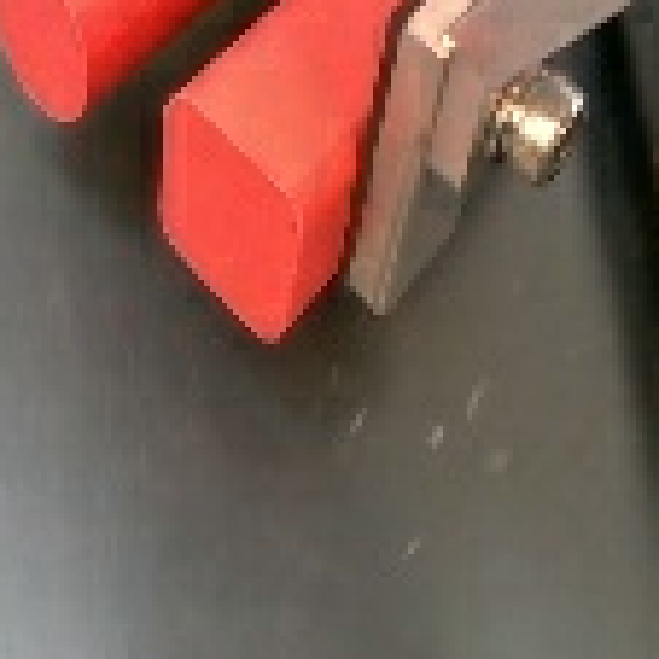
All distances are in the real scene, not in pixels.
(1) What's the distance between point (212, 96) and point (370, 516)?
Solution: 5.3 centimetres
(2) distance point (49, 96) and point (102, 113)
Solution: 1.6 centimetres
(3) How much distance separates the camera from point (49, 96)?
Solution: 15.0 centimetres
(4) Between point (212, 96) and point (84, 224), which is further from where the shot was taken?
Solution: point (84, 224)
